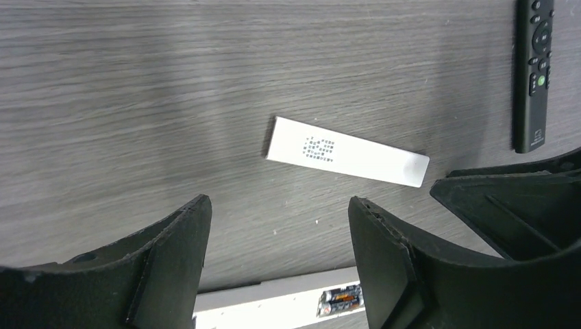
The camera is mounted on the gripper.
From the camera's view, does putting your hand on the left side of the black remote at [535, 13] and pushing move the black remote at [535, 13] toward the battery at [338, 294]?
No
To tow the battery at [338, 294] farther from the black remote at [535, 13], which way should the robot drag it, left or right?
Left
